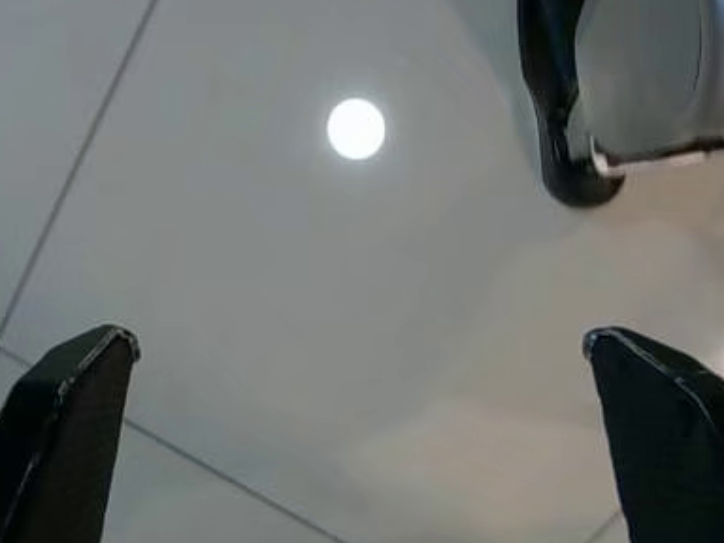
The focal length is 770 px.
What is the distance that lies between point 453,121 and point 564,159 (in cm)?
9.2

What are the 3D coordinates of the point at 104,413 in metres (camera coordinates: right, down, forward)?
(-0.033, 0.018, 0.096)

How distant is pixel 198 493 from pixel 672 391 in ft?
2.456

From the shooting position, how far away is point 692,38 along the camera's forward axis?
234 millimetres

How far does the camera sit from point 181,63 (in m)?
0.620

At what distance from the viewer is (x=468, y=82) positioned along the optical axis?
0.607m

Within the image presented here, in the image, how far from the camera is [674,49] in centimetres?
24.9

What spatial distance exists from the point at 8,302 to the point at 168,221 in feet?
0.635

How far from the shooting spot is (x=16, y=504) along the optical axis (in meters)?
0.070

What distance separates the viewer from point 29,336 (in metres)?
0.732

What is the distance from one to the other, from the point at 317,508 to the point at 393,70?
44.3cm

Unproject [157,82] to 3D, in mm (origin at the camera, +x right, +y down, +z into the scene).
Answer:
(-174, -161, 627)

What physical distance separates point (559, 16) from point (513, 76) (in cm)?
5.6

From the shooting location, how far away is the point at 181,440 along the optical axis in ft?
2.493

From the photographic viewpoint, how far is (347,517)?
78.1cm

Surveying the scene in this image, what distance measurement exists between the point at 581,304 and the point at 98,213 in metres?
0.436

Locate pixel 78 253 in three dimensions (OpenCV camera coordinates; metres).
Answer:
(-0.267, -0.018, 0.695)

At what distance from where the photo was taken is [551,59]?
0.575 m
